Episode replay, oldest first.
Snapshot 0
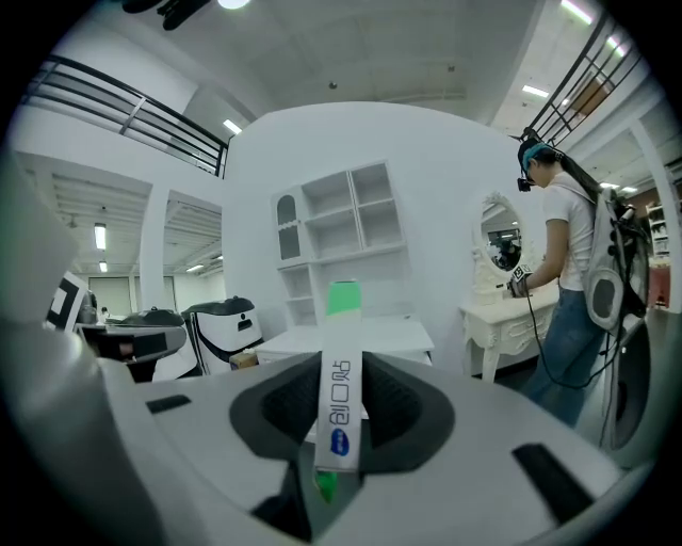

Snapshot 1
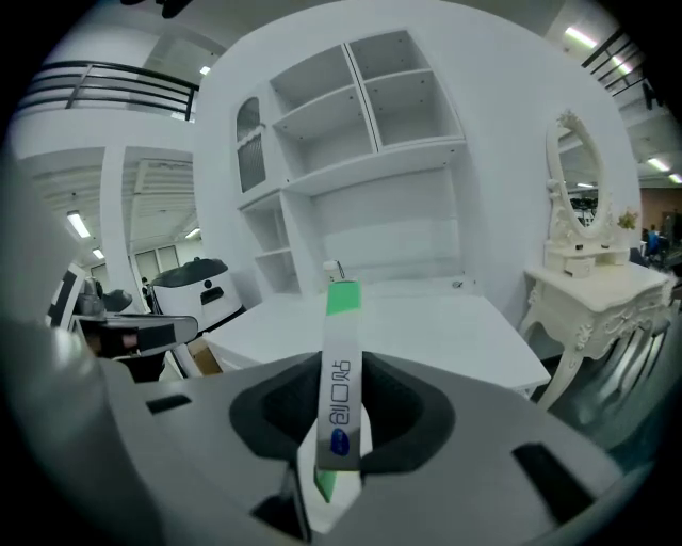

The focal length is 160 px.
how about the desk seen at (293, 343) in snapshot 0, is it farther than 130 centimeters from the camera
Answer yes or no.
no
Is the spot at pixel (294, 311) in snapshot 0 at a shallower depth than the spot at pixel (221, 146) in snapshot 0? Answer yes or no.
yes
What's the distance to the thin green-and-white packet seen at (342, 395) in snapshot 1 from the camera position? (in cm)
8 centimeters or so.
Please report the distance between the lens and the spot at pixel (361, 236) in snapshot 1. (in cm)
That's 81 centimeters.
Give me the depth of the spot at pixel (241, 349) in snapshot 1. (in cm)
42 centimeters.
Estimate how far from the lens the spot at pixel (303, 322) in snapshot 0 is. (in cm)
Roughly 143 centimeters.
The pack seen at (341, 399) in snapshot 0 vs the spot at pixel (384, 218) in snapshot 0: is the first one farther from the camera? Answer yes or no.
no
